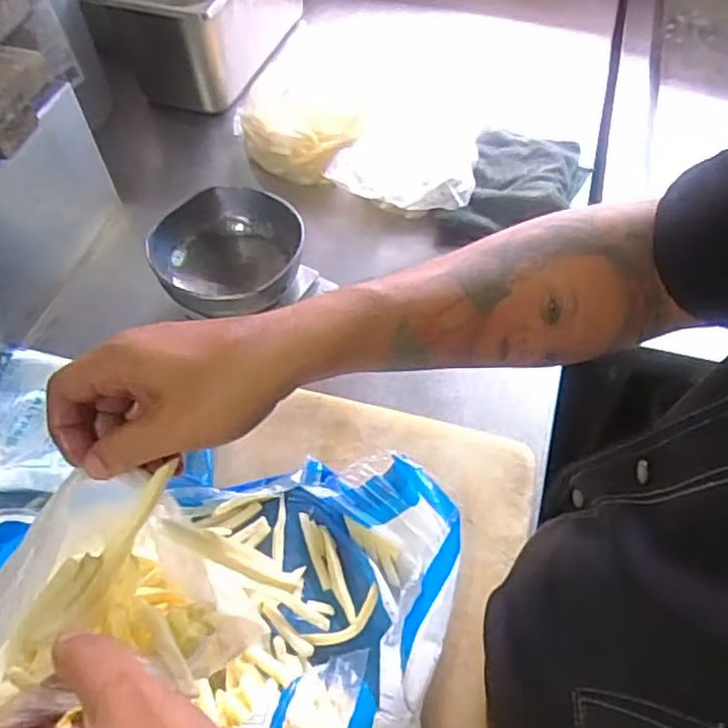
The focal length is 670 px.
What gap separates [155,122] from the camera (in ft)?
2.837

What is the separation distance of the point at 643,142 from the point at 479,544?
30.60 inches

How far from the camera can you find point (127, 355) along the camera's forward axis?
32.0 cm

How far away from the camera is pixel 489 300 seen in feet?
1.178

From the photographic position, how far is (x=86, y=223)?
2.327 ft

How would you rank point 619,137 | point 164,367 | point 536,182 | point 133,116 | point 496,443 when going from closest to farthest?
point 164,367 < point 496,443 < point 536,182 < point 133,116 < point 619,137

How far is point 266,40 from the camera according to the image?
0.897 m

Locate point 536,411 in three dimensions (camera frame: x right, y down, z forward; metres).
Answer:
(0.154, 0.042, 0.603)

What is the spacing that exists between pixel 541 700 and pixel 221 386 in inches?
8.90

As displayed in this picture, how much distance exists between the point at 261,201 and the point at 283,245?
0.050 meters

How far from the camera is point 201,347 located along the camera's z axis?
323mm

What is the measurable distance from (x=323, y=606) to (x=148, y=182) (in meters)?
0.565

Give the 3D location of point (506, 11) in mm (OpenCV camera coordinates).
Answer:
(246, -608, 1163)

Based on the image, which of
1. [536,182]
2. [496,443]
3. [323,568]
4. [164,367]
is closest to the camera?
[164,367]

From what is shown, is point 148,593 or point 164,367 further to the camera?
point 148,593

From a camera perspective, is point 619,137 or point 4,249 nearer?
point 4,249

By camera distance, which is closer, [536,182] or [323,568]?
[323,568]

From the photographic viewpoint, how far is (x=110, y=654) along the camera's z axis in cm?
26.5

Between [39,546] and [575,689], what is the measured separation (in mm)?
266

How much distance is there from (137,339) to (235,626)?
0.572 ft

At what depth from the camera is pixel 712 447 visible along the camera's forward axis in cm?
28.3

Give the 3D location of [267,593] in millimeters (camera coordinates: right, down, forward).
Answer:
(-70, 167, 491)

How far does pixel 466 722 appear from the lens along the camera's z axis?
45.5 centimetres
